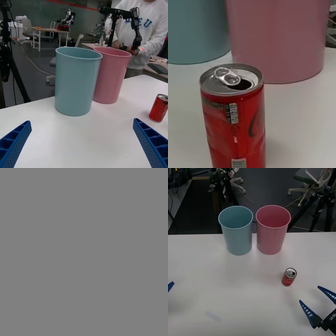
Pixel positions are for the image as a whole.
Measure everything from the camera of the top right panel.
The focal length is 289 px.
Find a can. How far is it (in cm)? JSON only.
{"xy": [233, 124], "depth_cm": 22.7}
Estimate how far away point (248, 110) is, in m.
0.224
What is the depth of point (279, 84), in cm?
42.3
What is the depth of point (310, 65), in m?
0.418
